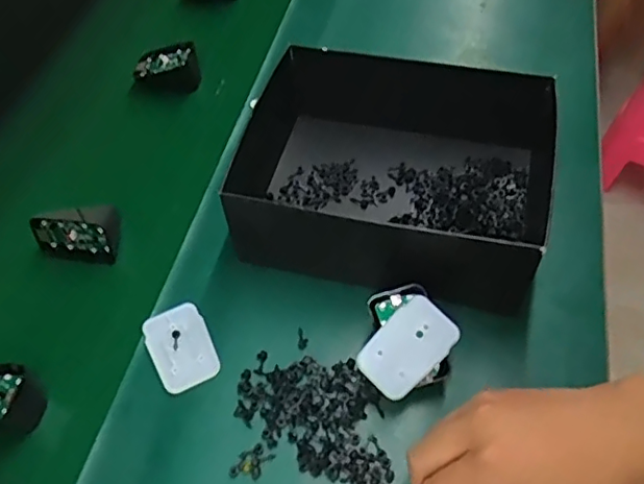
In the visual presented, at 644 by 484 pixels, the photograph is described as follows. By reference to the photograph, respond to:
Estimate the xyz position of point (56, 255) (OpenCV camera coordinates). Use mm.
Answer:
(-230, 11, 530)

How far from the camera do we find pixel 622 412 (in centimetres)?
34.9

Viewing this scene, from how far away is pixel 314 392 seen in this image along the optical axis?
435 mm

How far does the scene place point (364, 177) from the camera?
558 mm

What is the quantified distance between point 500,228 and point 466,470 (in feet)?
0.736

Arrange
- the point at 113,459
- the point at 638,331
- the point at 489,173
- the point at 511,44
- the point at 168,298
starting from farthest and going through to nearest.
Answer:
the point at 638,331 > the point at 511,44 > the point at 489,173 > the point at 168,298 > the point at 113,459

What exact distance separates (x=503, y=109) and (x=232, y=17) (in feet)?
1.459

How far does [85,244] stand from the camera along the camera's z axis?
1.723ft

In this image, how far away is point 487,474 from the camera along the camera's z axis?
0.327 meters

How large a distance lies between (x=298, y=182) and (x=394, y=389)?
22.1 cm

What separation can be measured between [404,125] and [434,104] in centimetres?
3.7

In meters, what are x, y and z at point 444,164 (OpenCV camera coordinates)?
(0.113, -0.072, 0.566)

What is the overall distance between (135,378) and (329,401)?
0.479ft

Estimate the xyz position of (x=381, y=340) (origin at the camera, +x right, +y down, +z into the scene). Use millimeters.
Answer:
(42, 69, 428)

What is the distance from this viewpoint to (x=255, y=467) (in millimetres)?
411

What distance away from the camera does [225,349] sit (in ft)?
1.514

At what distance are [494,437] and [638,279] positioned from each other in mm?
1167

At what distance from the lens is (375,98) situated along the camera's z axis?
566 mm

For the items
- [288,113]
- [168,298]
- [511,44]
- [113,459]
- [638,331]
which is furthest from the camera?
[638,331]

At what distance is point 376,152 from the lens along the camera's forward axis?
0.575 m

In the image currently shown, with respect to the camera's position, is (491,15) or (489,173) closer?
(489,173)

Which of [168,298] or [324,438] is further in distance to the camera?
[168,298]

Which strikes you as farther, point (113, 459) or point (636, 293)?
point (636, 293)
